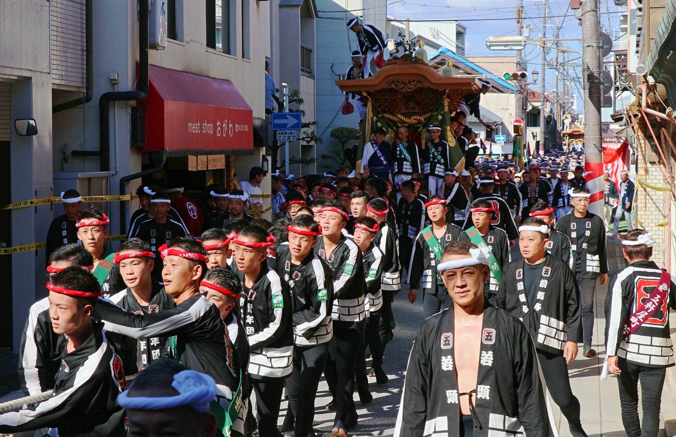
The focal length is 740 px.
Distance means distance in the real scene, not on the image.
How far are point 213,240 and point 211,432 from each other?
4.27 meters

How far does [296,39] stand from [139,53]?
16.6 meters

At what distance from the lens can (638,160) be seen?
1504cm

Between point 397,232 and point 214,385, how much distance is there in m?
11.5

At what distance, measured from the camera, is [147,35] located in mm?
10828

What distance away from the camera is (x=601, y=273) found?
951 centimetres

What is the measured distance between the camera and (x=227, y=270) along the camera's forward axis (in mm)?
4895

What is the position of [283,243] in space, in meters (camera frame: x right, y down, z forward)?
(-0.54, 0.24, 7.34)

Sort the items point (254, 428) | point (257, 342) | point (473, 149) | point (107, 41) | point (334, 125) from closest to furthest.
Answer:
point (257, 342) < point (254, 428) < point (107, 41) < point (473, 149) < point (334, 125)

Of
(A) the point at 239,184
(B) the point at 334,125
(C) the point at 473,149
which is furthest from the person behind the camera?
(B) the point at 334,125

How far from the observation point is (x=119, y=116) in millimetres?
10625

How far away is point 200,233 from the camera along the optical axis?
11.4 metres

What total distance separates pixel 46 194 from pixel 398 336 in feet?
16.4

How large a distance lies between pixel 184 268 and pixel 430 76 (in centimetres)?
1431

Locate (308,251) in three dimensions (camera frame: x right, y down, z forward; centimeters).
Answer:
(-25, 28, 630)

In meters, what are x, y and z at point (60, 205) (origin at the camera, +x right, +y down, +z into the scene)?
(-3.66, -0.18, 9.78)

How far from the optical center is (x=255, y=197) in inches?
583

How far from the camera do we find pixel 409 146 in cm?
1772

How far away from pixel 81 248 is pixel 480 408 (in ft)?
11.2

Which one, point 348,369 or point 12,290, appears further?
point 12,290

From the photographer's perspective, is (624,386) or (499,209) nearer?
(624,386)

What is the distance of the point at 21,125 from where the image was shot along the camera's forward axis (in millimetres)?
8523

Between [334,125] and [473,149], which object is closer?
[473,149]
